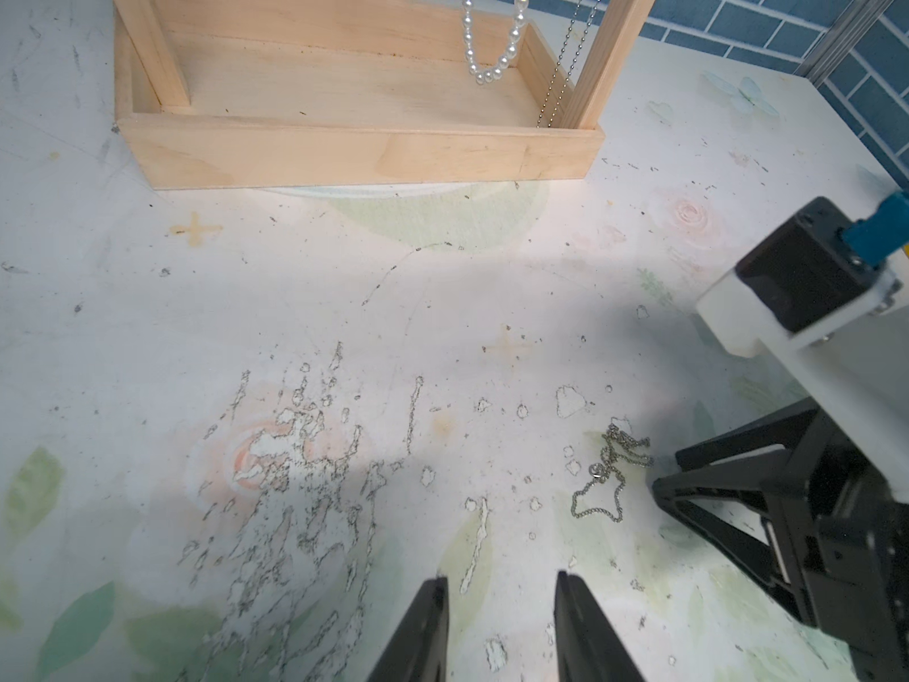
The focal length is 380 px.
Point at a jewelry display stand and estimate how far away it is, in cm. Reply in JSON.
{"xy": [269, 93], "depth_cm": 26.4}
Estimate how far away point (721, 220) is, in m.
0.36
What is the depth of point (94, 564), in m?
0.14
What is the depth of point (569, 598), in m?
0.08
